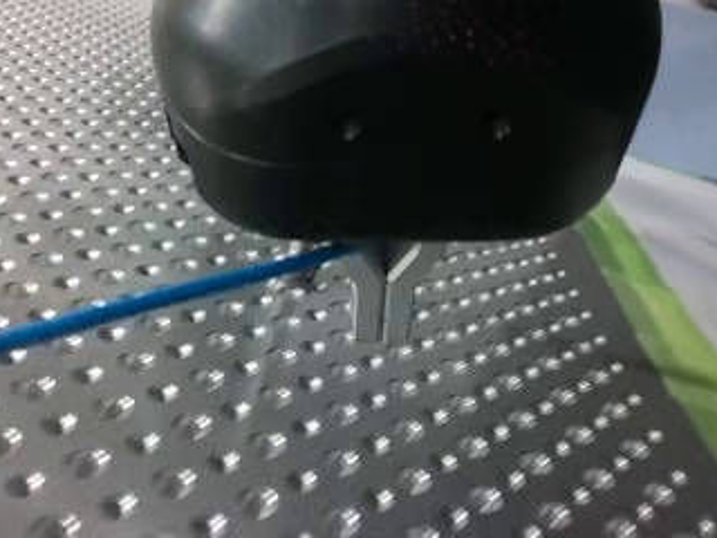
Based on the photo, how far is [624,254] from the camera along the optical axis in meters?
0.40

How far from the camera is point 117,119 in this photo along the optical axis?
0.34m

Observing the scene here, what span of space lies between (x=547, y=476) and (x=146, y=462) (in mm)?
115

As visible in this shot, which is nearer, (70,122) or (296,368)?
(296,368)

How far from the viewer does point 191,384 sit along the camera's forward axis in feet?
0.61

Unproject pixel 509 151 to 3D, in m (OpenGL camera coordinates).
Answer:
(0.018, 0.014, -0.084)

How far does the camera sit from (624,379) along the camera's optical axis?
26.6 centimetres

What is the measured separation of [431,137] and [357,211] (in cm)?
1.4

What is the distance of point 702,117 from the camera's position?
0.84 metres

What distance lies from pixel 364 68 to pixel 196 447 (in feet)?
0.39

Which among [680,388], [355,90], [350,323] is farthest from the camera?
[680,388]

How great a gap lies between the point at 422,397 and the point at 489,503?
1.66 inches

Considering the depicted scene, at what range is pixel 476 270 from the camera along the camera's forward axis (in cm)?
31.6

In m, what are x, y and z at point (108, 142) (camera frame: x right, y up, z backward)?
(-0.116, 0.059, -0.315)

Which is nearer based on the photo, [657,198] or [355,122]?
[355,122]

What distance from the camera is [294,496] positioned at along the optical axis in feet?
0.53

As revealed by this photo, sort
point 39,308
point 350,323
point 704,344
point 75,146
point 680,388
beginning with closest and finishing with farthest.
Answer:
point 39,308 → point 350,323 → point 680,388 → point 75,146 → point 704,344

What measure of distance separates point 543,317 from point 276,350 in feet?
0.43

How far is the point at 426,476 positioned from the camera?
0.18 meters

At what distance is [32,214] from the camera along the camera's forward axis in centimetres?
24.0

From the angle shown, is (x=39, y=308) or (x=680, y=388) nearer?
(x=39, y=308)

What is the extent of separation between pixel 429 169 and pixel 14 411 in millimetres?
125

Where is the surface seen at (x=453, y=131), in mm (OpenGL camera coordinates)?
(11, 16, -82)
